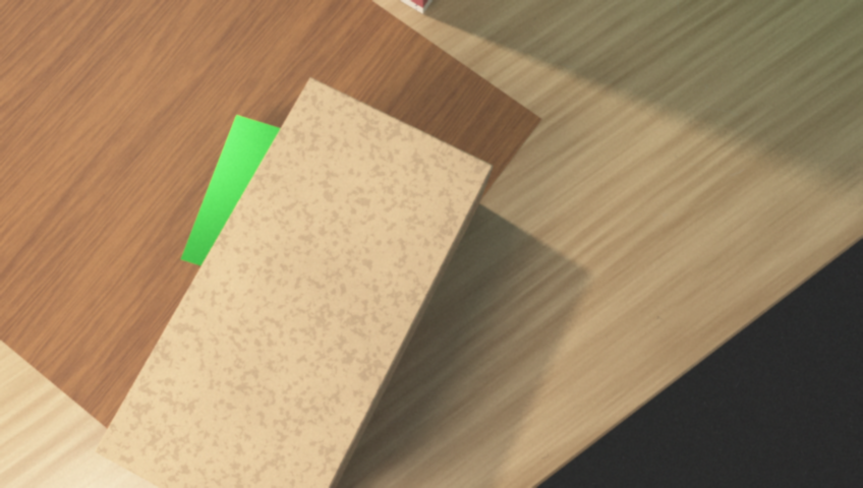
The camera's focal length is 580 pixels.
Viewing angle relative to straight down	9 degrees
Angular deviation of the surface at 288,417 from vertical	90 degrees
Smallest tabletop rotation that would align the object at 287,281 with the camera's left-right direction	63 degrees
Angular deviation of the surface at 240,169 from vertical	90 degrees
